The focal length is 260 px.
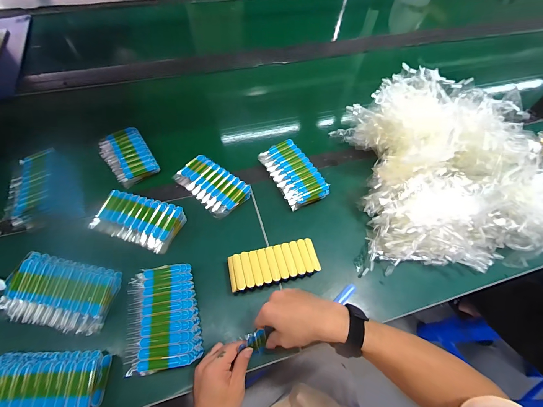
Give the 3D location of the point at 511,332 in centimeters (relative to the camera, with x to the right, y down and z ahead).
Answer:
(68.2, 36.9, 74.6)

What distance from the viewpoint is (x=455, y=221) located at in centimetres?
45.2

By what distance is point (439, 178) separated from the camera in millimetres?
498

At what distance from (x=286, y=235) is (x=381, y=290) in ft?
0.680

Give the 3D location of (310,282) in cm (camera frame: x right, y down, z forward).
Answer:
(7.3, 14.6, 48.7)

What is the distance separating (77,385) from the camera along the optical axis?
362 mm

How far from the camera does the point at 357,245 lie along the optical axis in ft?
1.740

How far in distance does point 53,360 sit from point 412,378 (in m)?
0.502

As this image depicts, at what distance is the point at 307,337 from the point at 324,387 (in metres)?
0.354

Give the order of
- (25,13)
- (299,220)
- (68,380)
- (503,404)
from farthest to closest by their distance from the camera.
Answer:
(25,13) > (299,220) > (68,380) > (503,404)

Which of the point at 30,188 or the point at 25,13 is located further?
the point at 25,13

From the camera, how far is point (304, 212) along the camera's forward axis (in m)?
0.570

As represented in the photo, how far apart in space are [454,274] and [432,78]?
375 millimetres

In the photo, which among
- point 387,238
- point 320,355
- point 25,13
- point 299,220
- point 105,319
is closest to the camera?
point 105,319

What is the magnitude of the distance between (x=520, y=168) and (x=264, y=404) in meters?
0.720

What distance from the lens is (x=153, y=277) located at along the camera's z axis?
453mm

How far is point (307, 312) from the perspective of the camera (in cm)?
36.1

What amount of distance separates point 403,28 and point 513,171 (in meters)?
1.987

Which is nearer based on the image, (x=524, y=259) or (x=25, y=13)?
(x=524, y=259)

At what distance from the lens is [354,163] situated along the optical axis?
634mm

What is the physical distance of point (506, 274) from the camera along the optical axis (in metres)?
0.524

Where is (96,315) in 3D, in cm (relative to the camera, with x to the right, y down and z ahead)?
(-28.4, 18.2, 42.5)

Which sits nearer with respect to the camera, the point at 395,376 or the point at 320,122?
the point at 395,376
